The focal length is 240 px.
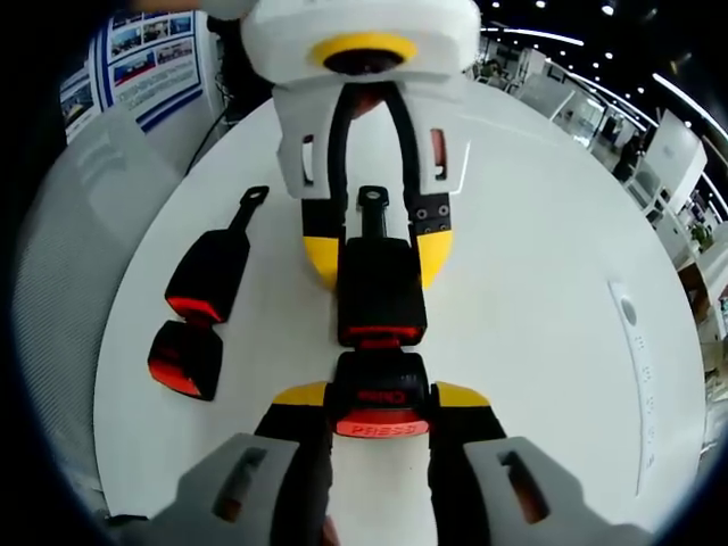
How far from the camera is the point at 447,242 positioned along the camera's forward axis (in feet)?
0.455

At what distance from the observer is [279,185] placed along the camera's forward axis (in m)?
0.237

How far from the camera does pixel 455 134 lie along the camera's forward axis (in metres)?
0.099

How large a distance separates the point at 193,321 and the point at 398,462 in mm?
159

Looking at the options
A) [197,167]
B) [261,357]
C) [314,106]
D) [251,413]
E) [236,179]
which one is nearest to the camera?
[314,106]

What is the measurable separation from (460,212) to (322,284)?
156 millimetres

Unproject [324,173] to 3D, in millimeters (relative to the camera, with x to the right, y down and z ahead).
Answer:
(-24, -54, 113)

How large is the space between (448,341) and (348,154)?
0.830 feet

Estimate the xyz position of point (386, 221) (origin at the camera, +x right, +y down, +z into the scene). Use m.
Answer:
(0.012, -0.052, 0.211)

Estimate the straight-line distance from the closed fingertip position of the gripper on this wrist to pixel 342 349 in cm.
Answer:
3.6

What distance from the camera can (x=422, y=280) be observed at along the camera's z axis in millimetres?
152

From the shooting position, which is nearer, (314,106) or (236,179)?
(314,106)

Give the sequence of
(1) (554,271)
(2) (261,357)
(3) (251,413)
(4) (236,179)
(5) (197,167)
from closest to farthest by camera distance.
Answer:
1. (3) (251,413)
2. (2) (261,357)
3. (1) (554,271)
4. (4) (236,179)
5. (5) (197,167)

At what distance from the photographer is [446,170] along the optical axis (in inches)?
4.36

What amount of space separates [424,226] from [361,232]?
0.268 ft

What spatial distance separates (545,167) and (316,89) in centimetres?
46.4

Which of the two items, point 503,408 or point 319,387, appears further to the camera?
point 503,408

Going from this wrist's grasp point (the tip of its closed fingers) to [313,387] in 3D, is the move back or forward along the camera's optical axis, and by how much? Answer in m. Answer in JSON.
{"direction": "back", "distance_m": 0.029}

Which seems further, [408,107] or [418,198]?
[418,198]

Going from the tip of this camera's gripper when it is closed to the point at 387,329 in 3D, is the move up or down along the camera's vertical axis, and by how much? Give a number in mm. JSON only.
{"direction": "up", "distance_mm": 35}

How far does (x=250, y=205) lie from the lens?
211 mm

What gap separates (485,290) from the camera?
7.02 inches

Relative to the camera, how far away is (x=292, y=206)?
0.717 feet

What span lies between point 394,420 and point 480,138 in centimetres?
46.5

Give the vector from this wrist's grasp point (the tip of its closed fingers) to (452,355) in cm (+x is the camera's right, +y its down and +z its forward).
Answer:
(4.9, -1.1, 2.3)

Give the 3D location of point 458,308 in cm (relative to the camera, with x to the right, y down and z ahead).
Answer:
(6.4, 2.2, 16.8)

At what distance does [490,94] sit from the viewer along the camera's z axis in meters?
0.755
